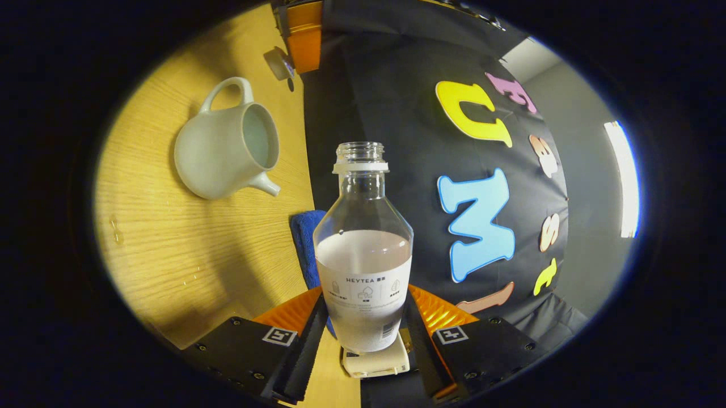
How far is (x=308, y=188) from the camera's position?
1.446 ft

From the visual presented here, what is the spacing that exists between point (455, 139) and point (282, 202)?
511 mm

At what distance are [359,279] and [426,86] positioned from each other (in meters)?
0.685

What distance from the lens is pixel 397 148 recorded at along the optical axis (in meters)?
0.466

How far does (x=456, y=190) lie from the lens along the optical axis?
0.468 meters

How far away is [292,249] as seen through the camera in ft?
0.915

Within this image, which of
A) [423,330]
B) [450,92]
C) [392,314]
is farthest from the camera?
[450,92]

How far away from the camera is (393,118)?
46.6cm

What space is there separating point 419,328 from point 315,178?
1.507ft

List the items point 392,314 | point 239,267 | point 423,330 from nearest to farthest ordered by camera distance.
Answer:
1. point 423,330
2. point 392,314
3. point 239,267

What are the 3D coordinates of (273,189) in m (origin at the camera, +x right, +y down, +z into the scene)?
(-0.064, -0.015, 0.116)

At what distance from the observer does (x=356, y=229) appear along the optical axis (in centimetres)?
9.2

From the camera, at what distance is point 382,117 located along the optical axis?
0.466 metres

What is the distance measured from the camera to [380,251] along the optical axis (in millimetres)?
87

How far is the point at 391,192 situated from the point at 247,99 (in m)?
0.420

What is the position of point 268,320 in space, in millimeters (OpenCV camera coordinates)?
(-56, 75, 76)

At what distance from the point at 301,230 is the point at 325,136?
1.101 feet

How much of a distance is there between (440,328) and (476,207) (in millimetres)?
507

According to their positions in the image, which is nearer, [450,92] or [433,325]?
[433,325]

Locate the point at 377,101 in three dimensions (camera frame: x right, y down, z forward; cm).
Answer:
(4.1, -37.1, 46.5)

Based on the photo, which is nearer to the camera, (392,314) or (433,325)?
(433,325)

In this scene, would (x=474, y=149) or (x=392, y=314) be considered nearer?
(x=392, y=314)

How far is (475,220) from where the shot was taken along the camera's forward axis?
47.4cm
